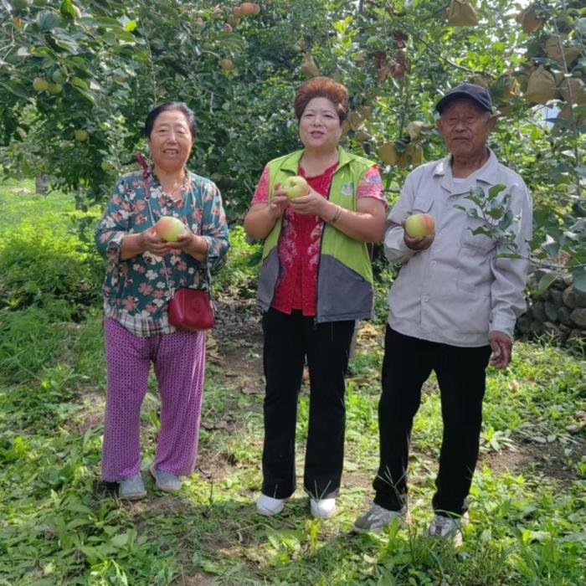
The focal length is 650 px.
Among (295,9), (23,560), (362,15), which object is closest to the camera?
(23,560)

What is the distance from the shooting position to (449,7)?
290 cm

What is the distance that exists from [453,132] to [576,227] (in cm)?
56

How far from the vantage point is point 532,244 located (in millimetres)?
1781

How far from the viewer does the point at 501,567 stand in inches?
82.6

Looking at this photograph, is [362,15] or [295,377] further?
[362,15]

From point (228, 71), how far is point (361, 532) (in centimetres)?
337

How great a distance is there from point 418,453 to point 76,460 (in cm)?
162

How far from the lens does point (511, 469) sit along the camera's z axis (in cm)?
318

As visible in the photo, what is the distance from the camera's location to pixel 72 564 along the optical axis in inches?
86.7

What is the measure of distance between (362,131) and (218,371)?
5.94 ft

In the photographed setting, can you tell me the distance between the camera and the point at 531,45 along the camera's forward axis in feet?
8.51

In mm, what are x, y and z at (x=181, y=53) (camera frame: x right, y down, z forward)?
(-767, -1645, 4469)

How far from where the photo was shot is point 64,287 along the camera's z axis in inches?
207

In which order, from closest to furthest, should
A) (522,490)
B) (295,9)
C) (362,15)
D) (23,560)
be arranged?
(23,560) < (522,490) < (362,15) < (295,9)

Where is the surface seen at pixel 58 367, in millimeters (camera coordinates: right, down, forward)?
(-1414, 446, 3922)

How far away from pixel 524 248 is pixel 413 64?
90.6 inches

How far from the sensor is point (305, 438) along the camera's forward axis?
3271 mm

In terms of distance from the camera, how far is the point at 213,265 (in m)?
2.47

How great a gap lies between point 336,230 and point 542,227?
70cm

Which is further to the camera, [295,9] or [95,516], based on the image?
[295,9]

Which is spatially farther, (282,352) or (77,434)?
(77,434)

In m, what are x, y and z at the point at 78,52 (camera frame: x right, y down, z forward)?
(-0.75, -0.84, 2.29)
